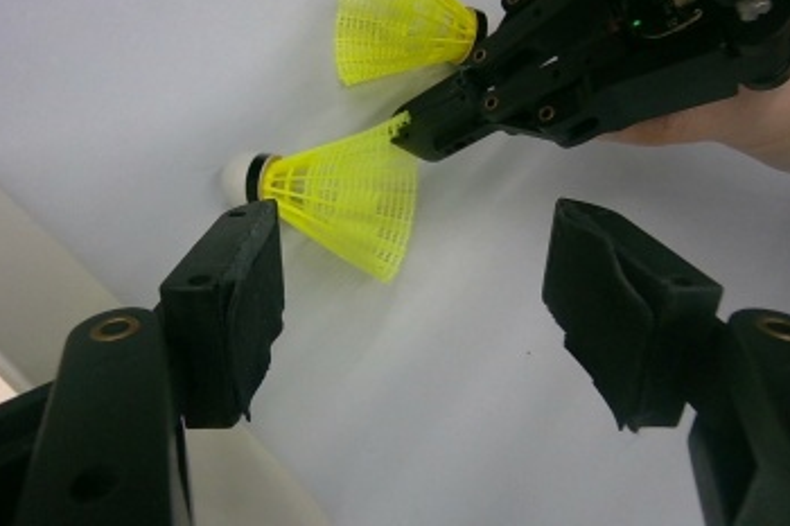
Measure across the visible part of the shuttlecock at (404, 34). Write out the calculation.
True size ≈ 6.7 cm
Opposite edges: (337, 34), (477, 34)
Apparent size = 477 - 337 = 140 px
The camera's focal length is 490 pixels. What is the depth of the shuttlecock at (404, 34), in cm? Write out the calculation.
Distance from the camera = focal length * true size / apparent size = 490 * 6.7 / 140 = 23.4 cm
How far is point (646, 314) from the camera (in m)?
0.076
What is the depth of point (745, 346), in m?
0.066
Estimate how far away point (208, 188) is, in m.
0.224
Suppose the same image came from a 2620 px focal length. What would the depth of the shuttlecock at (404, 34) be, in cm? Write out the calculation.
Distance from the camera = focal length * true size / apparent size = 2620 * 6.7 / 140 = 125.4 cm
